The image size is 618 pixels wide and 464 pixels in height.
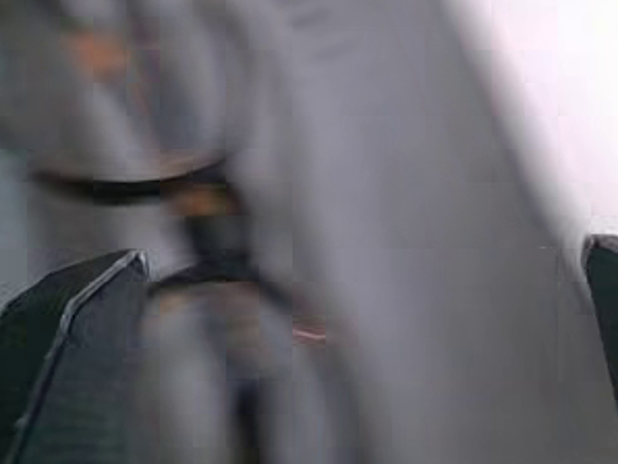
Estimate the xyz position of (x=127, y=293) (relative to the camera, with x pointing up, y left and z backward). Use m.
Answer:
(-0.007, 0.020, -0.092)

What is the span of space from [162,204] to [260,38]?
0.179 ft

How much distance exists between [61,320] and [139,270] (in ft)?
0.086

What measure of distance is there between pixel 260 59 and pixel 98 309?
12.0 cm

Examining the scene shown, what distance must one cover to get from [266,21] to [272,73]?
0.015 metres

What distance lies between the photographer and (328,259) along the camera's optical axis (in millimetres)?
169

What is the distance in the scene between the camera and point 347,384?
155 millimetres

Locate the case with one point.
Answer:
[428,322]

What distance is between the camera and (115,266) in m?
0.089

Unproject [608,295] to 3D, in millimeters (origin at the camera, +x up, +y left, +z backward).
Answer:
(-8, -35, -98)

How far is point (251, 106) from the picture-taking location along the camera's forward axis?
0.179 metres

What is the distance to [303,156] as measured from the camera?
7.08 inches

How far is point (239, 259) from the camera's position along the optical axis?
0.161 meters

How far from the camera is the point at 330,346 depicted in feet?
0.521

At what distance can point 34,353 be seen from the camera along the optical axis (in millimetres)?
69

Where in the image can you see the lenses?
[173,322]
